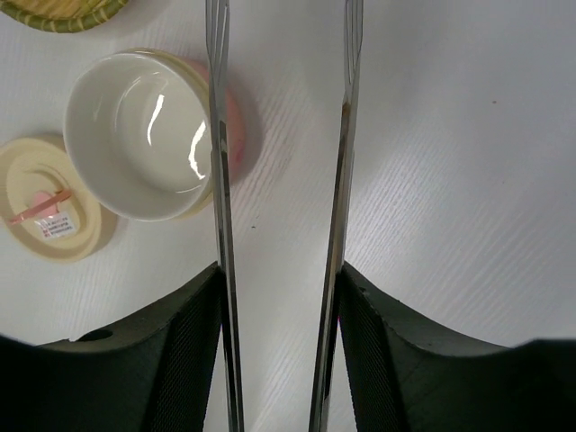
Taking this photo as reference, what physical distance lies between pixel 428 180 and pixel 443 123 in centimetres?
4.0

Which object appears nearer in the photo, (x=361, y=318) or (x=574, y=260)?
(x=361, y=318)

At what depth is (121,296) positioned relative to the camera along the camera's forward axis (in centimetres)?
34.9

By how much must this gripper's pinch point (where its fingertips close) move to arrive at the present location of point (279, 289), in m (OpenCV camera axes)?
(-0.004, 0.042, 0.161)

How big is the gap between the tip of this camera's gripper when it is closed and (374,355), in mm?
71

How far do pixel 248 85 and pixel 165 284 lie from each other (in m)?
0.198

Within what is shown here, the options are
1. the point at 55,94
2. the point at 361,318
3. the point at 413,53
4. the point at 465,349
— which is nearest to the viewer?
the point at 465,349

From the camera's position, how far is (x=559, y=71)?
21.7 cm

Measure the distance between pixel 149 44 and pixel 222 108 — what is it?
0.248 feet

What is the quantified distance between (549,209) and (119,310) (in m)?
0.385

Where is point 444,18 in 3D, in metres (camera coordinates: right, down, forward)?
(0.099, -0.126, 0.220)

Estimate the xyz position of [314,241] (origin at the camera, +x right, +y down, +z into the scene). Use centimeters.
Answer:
(2.2, 1.8, 28.8)

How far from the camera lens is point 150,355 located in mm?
64

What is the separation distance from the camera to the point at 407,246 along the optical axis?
10.79 inches

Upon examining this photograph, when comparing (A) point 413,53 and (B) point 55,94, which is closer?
(A) point 413,53

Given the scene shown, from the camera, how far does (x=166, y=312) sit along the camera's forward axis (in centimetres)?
8.9

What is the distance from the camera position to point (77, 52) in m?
0.274

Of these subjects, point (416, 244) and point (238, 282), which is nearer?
point (416, 244)

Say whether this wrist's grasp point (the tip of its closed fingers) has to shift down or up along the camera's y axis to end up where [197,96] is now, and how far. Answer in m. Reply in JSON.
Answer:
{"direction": "up", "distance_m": 0.094}

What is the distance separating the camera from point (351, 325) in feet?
0.362

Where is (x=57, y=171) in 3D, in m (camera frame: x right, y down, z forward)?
(-0.199, -0.041, 0.301)

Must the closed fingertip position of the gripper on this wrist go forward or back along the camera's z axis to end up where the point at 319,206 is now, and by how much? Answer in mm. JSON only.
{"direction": "forward", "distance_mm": 129}

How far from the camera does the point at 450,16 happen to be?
0.718 ft

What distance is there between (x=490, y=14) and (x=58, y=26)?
29.0 centimetres

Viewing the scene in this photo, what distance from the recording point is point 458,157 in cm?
24.5

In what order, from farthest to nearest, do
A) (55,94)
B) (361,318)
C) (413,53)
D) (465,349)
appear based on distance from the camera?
(55,94) → (413,53) → (361,318) → (465,349)
